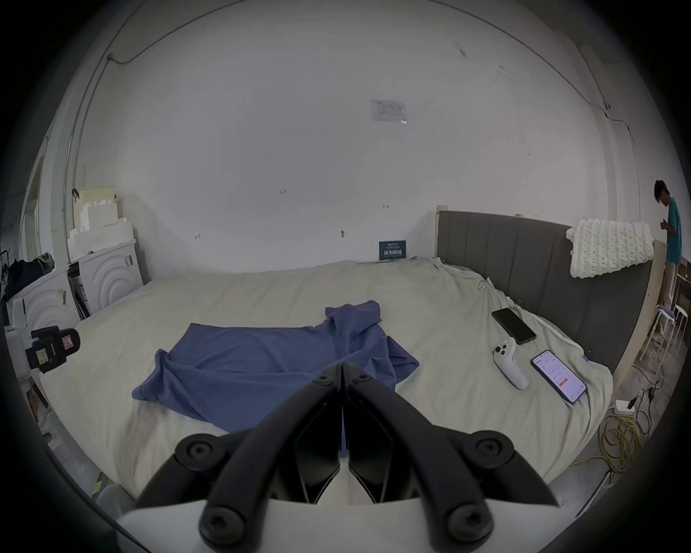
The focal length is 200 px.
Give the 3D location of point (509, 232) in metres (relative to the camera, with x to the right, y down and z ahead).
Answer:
(0.575, -0.156, 0.557)

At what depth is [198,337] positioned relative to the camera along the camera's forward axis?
490mm

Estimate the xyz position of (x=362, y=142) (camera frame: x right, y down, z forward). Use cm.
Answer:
(9.7, -80.1, 104.5)

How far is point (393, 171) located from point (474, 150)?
0.669 meters

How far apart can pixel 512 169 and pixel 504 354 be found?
161.2 centimetres

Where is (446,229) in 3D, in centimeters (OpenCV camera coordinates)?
(55.9, -26.7, 103.6)

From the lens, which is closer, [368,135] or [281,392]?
[281,392]

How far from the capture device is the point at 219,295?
794 millimetres

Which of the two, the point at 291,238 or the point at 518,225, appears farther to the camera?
the point at 291,238

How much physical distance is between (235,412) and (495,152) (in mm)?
1941

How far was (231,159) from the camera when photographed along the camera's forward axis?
1.008 meters

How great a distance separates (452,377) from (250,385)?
1.339ft

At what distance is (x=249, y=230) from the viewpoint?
1156 millimetres

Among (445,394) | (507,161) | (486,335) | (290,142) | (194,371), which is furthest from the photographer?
(507,161)

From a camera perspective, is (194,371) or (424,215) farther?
(424,215)

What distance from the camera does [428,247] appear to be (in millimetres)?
1273

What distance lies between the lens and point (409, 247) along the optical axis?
4.144 ft

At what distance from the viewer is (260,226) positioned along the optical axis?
1156mm

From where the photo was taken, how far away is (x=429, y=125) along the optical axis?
40.17 inches

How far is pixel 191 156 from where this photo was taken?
0.956 meters

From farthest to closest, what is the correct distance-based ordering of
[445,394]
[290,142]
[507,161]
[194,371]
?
[507,161] > [290,142] > [194,371] > [445,394]

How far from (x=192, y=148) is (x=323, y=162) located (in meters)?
0.937

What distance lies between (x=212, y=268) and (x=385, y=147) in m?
1.366
